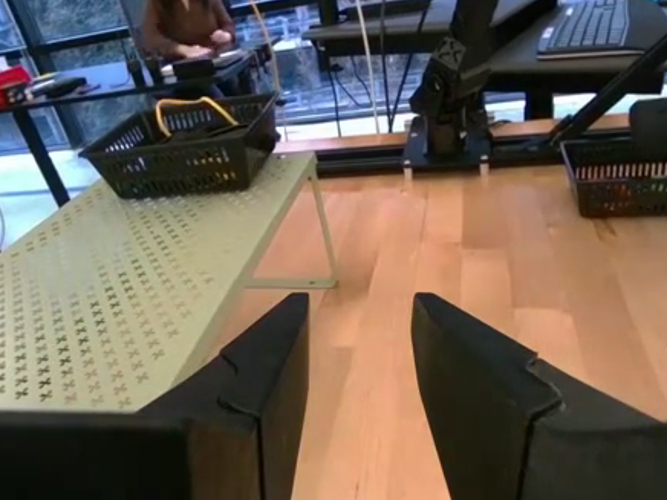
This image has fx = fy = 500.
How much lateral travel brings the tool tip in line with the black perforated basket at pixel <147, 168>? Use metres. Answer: 0.151 m left.
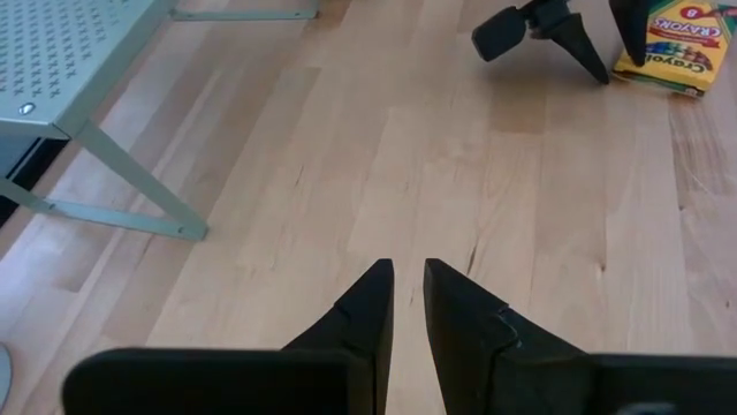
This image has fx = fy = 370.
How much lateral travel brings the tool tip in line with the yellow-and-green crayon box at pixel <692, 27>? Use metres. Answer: 0.274 m right.
